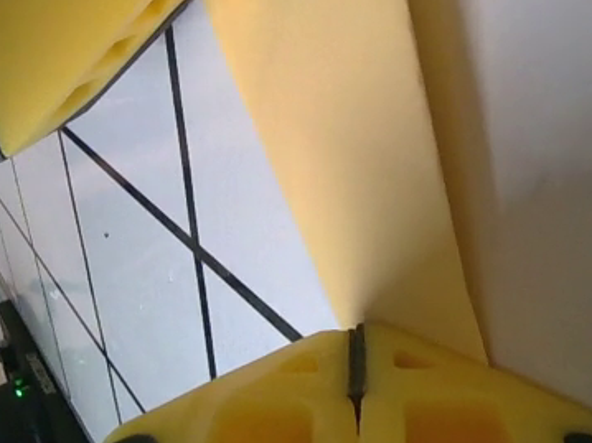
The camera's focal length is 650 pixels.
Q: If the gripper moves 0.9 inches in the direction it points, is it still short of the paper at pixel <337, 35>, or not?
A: no
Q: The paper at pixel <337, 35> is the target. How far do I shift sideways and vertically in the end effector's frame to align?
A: left 0.1 inches, then up 1.8 inches
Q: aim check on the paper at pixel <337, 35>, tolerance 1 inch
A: no
